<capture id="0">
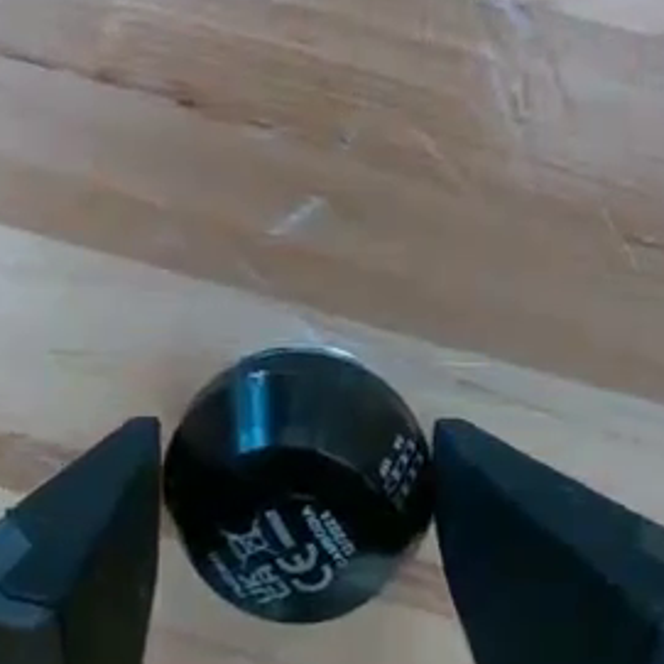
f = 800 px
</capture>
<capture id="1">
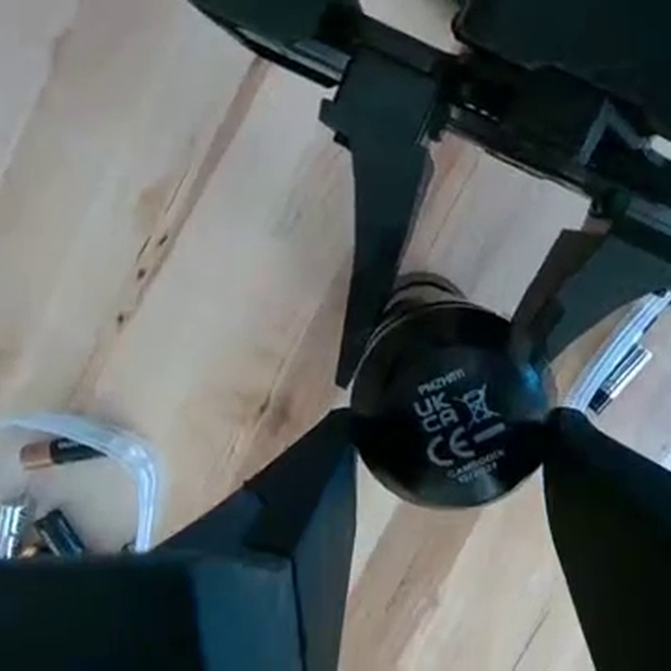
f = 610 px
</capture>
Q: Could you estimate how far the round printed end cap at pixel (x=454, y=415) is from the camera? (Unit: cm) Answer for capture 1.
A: 10.0 centimeters.
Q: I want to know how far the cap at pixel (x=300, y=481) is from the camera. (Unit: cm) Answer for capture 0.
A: 9.4 centimeters.
